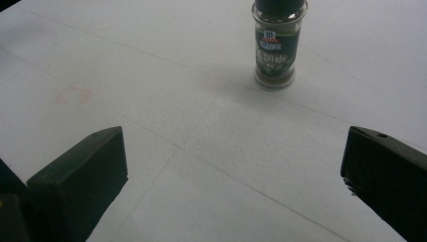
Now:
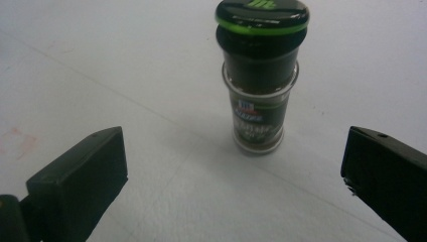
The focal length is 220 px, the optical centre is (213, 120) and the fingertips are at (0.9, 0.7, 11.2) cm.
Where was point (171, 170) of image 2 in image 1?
[206, 104]
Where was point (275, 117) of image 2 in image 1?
[290, 47]
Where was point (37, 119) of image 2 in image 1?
[89, 78]
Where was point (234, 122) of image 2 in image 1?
[257, 59]
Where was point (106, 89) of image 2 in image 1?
[144, 53]
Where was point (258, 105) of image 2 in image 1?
[279, 33]
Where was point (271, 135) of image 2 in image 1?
[286, 67]
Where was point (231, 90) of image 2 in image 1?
[258, 22]
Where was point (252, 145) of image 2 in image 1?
[271, 79]
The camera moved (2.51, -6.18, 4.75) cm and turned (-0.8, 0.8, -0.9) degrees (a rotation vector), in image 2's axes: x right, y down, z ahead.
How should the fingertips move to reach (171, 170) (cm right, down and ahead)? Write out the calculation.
Match in image 1: (206, 104)
Lens distortion: small
Corrected for the turn = (206, 104) rotated by (0.8, -0.8, 0.9) degrees = (203, 101)
Disparity in y = 101 − 170 = -69 px
Pixels from centre = 101 − 120 = -19 px
Depth = (focal length × move down − pixels from centre × move ahead) ÷ disparity = (220 × (-6.18) − (-19) × 4.75) ÷ (-69) = (-1359.6 − (-90.25)) ÷ (-69) = -1269.35 ÷ (-69) = 18.4 cm
Right of the camera = (x − centre x) × depth ÷ focal length = (171 − 213) × 18.4 ÷ 220 = -3.5 cm
Down from the camera = (y − centre y) × depth ÷ focal length = (170 − 120) × 18.4 ÷ 220 = 4.2 cm
Offset = (right, down, depth) − fingertips = (-3.5, 4.2, 18.4) − (0.9, 0.7, 11.2) = (-4.4, 3.5, 7.2) cm
Is that point where the fingertips would close? no
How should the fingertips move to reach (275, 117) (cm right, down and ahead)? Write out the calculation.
Match in image 1: (290, 47)
Lens distortion: small
Corrected for the turn = (290, 47) rotated by (0.8, -0.8, 0.9) degrees = (288, 45)
Disparity in y = 45 − 117 = -72 px
Pixels from centre = 45 − 120 = -75 px
Depth = (focal length × move down − pixels from centre × move ahead) ÷ disparity = (220 × (-6.18) − (-75) × 4.75) ÷ (-72) = (-1359.6 − (-356.25)) ÷ (-72) = -1003.35 ÷ (-72) = 13.9 cm
Right of the camera = (x − centre x) × depth ÷ focal length = (275 − 213) × 13.9 ÷ 220 = 3.9 cm
Down from the camera = (y − centre y) × depth ÷ focal length = (117 − 120) × 13.9 ÷ 220 = -0.2 cm
Offset = (right, down, depth) − fingertips = (3.9, -0.2, 13.9) − (0.9, 0.7, 11.2) = (3.0, -0.9, 2.7) cm
Is that point where the fingertips would close? no
